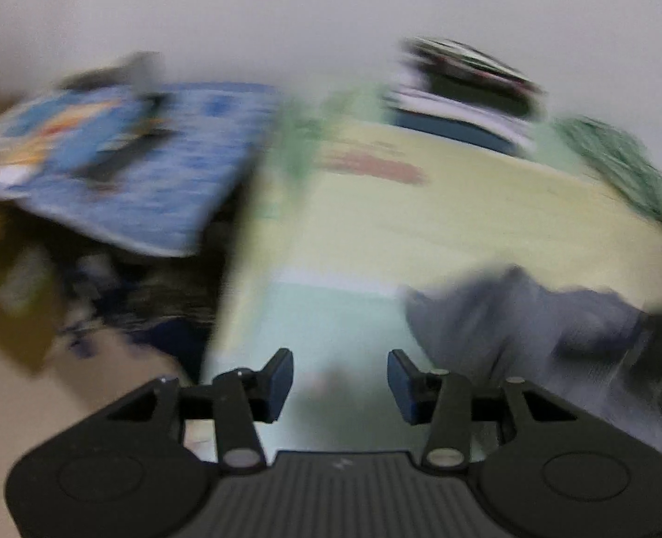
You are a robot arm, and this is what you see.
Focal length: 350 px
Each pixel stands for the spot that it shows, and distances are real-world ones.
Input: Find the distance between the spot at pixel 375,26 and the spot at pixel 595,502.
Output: 76 centimetres
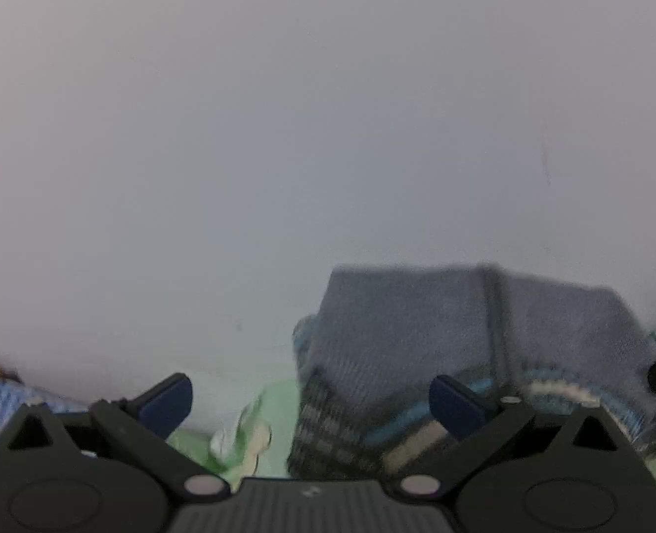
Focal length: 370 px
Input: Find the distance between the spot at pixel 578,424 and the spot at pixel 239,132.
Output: 27 centimetres
